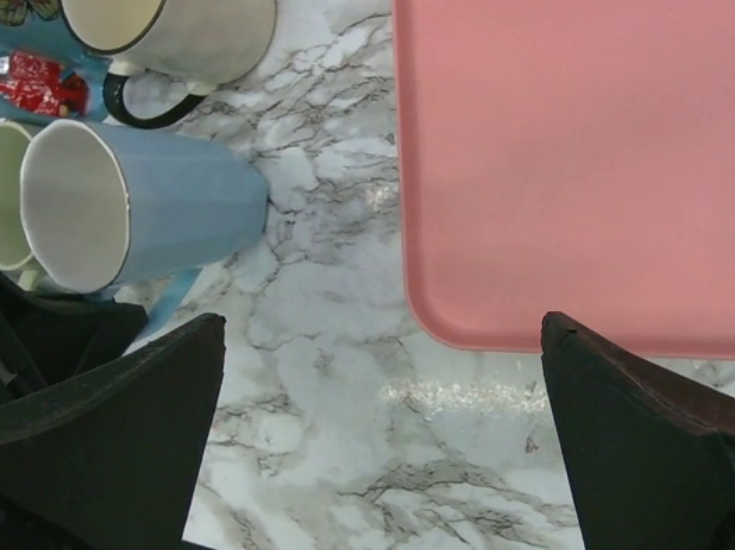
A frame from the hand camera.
* **L/R offset from the fingertips to the pale blue mug at (x=140, y=232) (mm; count right as positive):** -113
* **the pink tray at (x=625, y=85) left-right relation to gripper:** right
* **the pink tray along-axis offset from the jaw tips (mm):** 146
